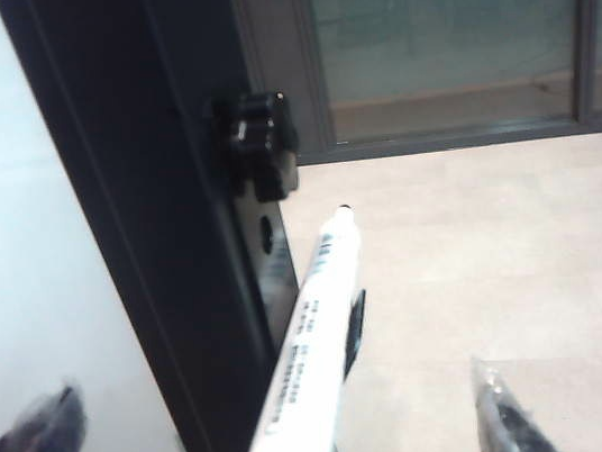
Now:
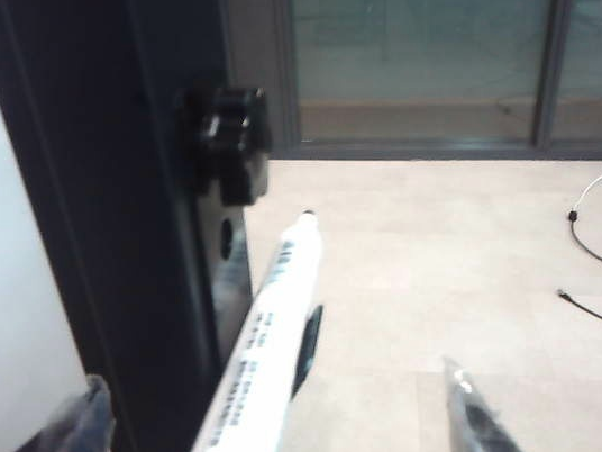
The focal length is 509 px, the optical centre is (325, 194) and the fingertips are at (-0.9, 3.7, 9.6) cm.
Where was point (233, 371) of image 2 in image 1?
[286, 355]
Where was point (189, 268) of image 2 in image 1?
[234, 264]
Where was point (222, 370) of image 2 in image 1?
[277, 356]
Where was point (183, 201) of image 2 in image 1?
[222, 202]
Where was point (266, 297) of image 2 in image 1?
[311, 287]
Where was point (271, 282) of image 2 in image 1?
[314, 273]
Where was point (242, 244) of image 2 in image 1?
[283, 242]
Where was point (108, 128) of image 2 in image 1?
[148, 142]
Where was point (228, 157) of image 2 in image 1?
[258, 158]
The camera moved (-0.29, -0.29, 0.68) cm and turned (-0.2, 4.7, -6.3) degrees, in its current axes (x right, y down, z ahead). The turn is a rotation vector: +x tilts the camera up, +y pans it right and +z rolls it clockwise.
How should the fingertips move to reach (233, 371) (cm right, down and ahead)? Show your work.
Match in image 1: (286, 355)
Lens distortion: small
Corrected for the turn = (286, 355) rotated by (0.2, -4.7, 6.3) degrees = (226, 347)
Shift in y = 347 - 371 = -24 px
Pixels from centre = 347 - 194 = 153 px
Depth = (focal length · move down - pixels from centre · move ahead) / shift = (509 · (-0.29) - 153 · 0.68) / (-24) = (-147.61 - 104.04) / (-24) = -251.65 / (-24) = 10.5 cm
Right of the camera = (x - centre x) · depth / focal length = (233 - 325) · 10.5 / 509 = -1.9 cm
Down from the camera = (y - centre y) · depth / focal length = (371 - 194) · 10.5 / 509 = 3.7 cm
From the fingertips = (right, down, depth) - fingertips = (-1.9, 3.7, 10.5) - (-0.9, 3.7, 9.6) = (-1.0, 0.0, 0.9) cm
Would closing now pinch that exact spot? maybe
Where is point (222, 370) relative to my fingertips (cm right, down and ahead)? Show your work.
Match in image 1: (277, 356)
Lens distortion: small
Corrected for the turn = (277, 356) rotated by (0.2, -4.7, 6.3) degrees = (217, 347)
Shift in y = 347 - 370 = -23 px
Pixels from centre = 347 - 194 = 153 px
Depth = (focal length · move down - pixels from centre · move ahead) / shift = (509 · (-0.29) - 153 · 0.68) / (-23) = (-147.61 - 104.04) / (-23) = -251.65 / (-23) = 10.9 cm
Right of the camera = (x - centre x) · depth / focal length = (222 - 325) · 10.9 / 509 = -2.2 cm
Down from the camera = (y - centre y) · depth / focal length = (370 - 194) · 10.9 / 509 = 3.8 cm
From the fingertips = (right, down, depth) - fingertips = (-2.2, 3.8, 10.9) - (-0.9, 3.7, 9.6) = (-1.3, 0.1, 1.3) cm
Would closing now pinch that exact spot? maybe
